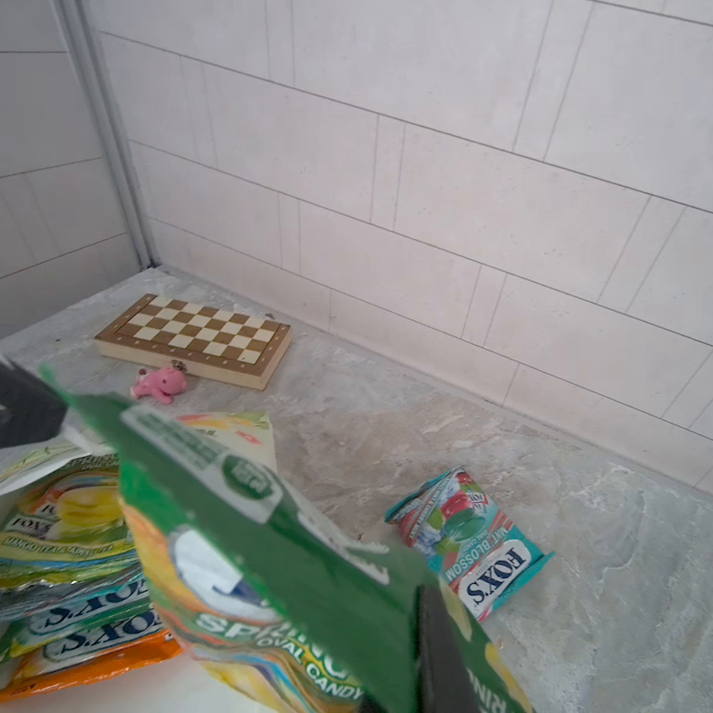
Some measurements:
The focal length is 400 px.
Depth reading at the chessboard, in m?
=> 0.593
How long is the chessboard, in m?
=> 0.249
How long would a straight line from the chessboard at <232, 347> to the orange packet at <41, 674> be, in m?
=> 0.395
